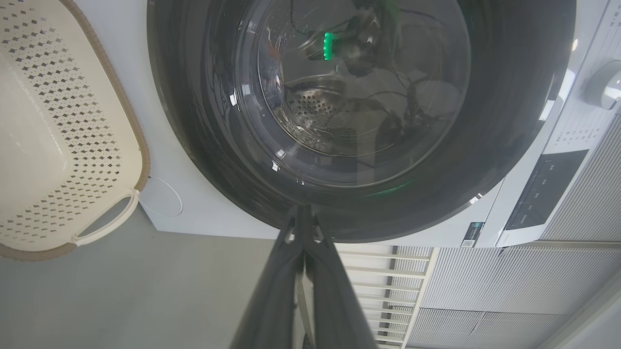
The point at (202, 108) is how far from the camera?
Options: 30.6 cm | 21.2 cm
30.6 cm
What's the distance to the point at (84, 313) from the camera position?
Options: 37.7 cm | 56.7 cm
37.7 cm
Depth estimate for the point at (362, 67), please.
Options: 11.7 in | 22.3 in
11.7 in
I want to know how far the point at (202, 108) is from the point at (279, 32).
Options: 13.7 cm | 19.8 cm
13.7 cm
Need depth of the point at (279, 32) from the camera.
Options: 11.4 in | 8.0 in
11.4 in
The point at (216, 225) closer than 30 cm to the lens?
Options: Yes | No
No
